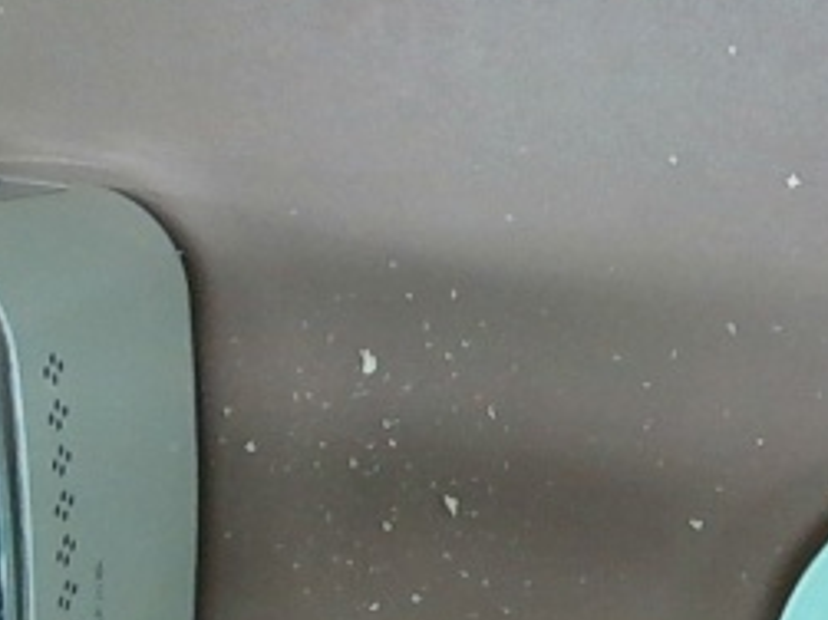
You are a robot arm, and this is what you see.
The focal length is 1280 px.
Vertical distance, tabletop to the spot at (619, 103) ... 0.000 meters
